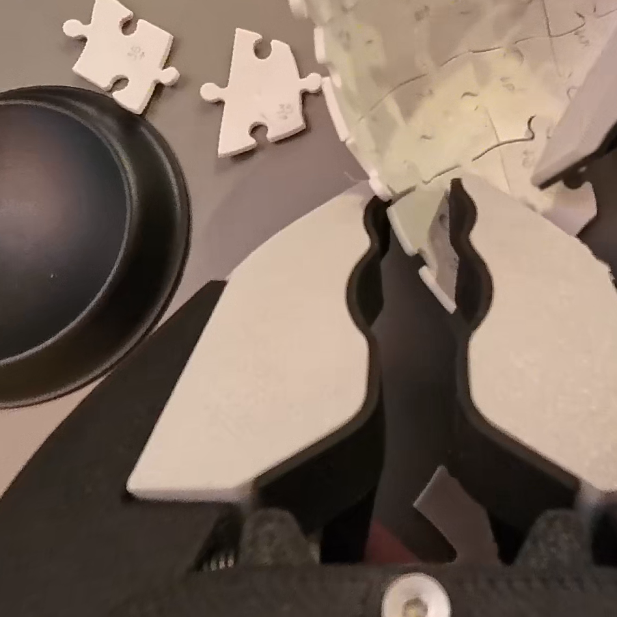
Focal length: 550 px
How far is point (517, 219) from where the picture was taken?
10.2 cm
Judging from the image, how far is point (166, 75) from the black round stand seen at (5, 241)?
6.0 cm
Could you check if point (234, 486) is closer to the camera than 10 cm?
Yep
If you measured straight from point (497, 364) to point (37, 458) with a ruler, what would you get?
5.9 cm
Which object has the greater depth, point (166, 75) or point (37, 458)?
Point (166, 75)
Please compute the straight-line distance between point (517, 219) and point (234, 486).
6.9 cm
Give me the range from the camera to the black round stand seen at (5, 241).
15.7 cm
Along the viewing direction, how far away is point (334, 161)?
15.3 cm
